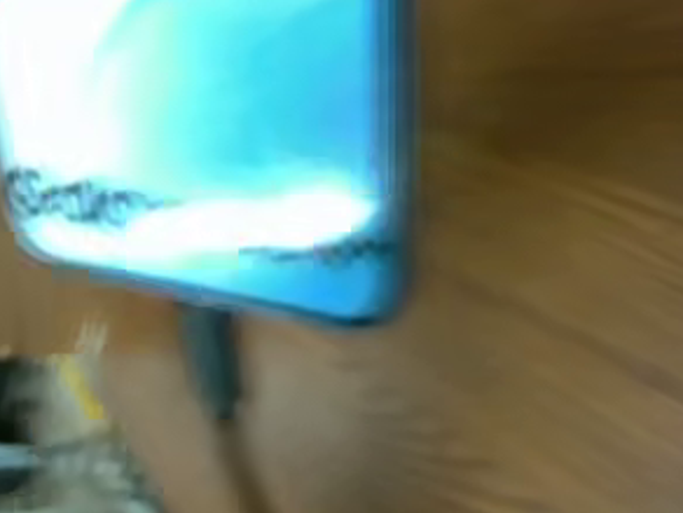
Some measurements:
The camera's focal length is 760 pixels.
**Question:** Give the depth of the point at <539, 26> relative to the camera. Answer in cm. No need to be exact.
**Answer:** 42 centimeters.

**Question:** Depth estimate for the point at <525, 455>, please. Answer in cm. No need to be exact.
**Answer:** 40 centimeters.

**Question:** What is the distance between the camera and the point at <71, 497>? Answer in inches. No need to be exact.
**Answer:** 118 inches.

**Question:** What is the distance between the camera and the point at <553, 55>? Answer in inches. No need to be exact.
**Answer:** 16 inches.

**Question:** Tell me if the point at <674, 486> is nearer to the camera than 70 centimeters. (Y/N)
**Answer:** Y.

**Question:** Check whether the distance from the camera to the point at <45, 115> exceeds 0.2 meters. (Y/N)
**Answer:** N.

